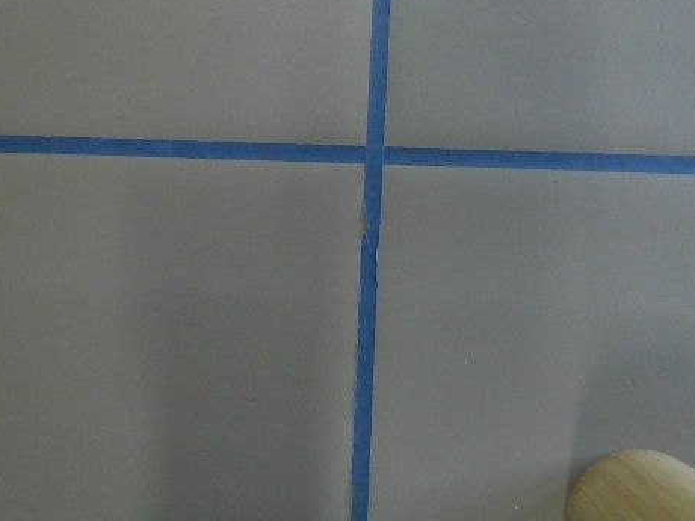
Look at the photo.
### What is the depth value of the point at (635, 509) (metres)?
Approximately 0.304 m.

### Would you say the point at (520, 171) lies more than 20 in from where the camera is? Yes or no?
No

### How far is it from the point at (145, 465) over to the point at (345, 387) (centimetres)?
Roughly 11.9 cm in a straight line.

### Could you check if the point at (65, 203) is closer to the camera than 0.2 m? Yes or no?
No

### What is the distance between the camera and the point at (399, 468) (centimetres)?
Looks like 38.6 cm.

